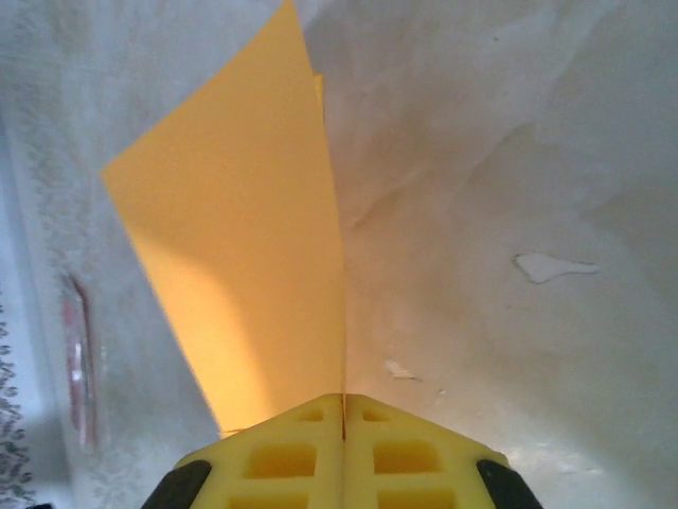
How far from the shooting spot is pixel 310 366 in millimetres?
145

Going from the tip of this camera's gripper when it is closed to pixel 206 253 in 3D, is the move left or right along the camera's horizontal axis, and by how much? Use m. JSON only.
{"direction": "left", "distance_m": 0.055}

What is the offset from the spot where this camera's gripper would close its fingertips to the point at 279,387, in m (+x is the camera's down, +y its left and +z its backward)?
(0.012, 0.023, -0.061)

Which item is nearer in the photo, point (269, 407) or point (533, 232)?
point (533, 232)

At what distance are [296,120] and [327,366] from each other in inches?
3.27

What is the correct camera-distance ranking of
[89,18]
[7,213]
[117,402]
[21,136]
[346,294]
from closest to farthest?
[346,294] < [89,18] < [117,402] < [21,136] < [7,213]

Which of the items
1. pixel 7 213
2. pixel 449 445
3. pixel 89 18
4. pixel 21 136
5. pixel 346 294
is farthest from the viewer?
pixel 7 213

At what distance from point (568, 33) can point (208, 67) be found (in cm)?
14.5

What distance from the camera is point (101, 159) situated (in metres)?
0.300

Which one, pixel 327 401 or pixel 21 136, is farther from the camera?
pixel 21 136

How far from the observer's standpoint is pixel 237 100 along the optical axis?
15.2 cm

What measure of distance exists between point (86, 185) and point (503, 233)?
34.7 cm

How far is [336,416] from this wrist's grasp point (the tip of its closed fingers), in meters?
0.016

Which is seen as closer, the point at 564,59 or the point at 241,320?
the point at 564,59

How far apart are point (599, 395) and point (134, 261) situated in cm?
26.9

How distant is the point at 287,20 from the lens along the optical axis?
138 millimetres

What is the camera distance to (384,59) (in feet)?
0.370

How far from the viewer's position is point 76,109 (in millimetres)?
330

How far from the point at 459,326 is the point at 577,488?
0.043 meters

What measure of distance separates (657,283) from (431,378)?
58 millimetres

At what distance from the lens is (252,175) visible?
150 millimetres

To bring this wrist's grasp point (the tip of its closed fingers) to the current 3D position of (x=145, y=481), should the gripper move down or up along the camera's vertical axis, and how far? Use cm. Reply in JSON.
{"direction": "down", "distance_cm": 13.5}

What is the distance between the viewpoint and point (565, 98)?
0.083 metres

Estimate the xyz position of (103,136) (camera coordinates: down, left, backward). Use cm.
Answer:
(-8.6, 16.6, -29.0)

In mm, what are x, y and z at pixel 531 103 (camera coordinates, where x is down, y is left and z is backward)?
(-33, -41, -87)

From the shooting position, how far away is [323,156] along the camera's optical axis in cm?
13.4

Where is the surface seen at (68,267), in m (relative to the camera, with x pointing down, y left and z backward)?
(0.009, 0.276, -0.421)
